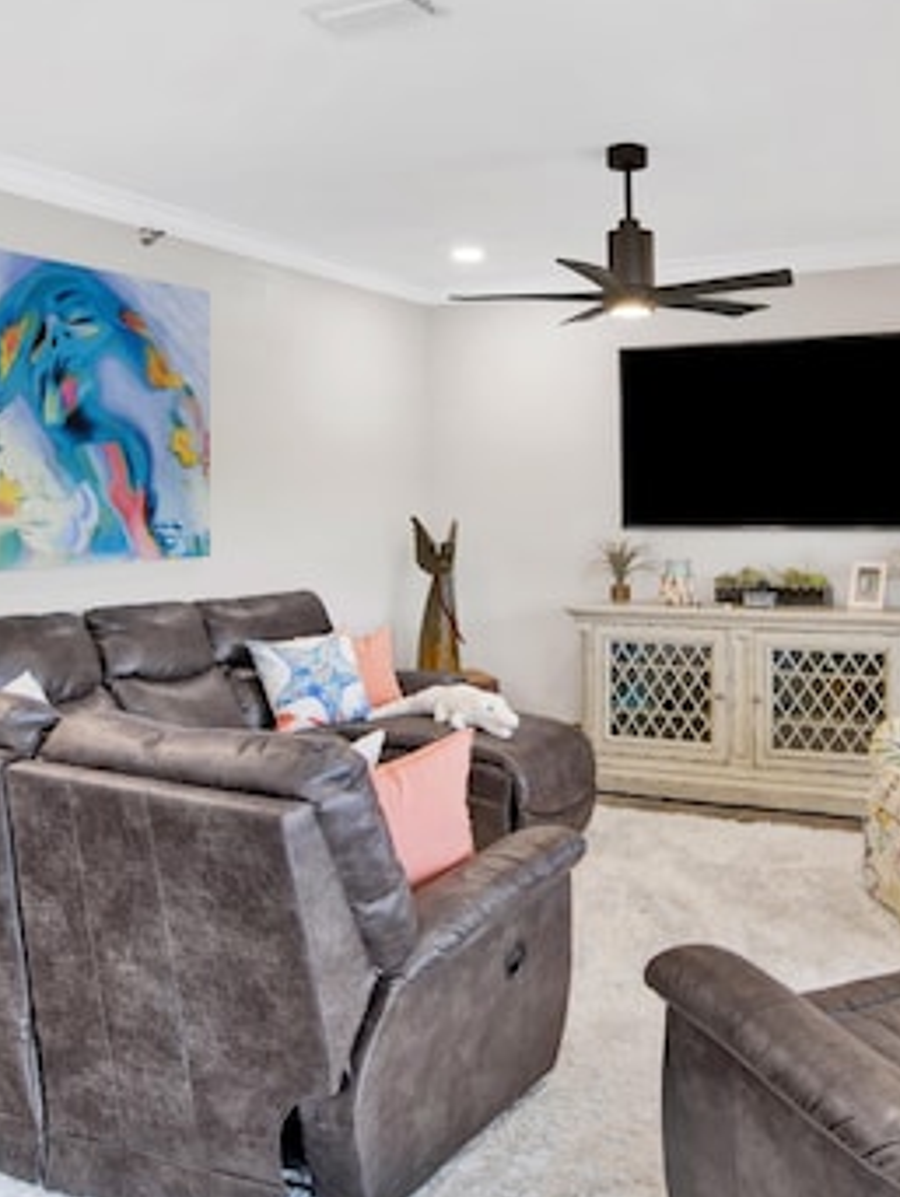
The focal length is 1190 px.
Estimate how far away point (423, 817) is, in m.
2.48
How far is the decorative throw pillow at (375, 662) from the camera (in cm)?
506.6
